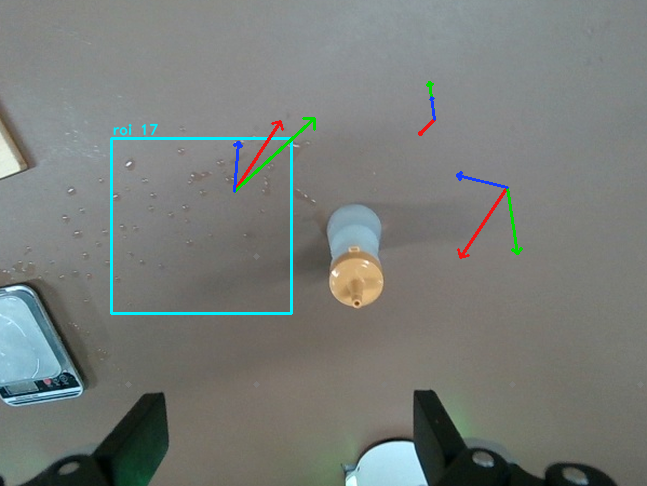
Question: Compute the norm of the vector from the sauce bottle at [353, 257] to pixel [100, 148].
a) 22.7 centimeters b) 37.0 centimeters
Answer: b

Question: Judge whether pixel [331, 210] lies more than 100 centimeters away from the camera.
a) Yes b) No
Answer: b

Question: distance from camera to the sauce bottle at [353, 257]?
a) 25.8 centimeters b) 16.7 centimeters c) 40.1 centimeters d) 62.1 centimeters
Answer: c

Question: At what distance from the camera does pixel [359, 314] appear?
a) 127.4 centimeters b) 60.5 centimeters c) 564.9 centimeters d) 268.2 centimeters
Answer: b

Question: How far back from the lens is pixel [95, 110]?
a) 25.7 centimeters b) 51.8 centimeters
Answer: b

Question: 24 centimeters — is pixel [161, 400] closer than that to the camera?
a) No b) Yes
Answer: b

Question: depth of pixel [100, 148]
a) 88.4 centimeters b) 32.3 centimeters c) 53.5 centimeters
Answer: c

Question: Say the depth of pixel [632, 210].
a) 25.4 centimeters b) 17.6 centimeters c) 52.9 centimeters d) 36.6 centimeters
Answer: c

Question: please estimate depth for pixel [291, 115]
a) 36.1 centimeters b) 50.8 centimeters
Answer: b

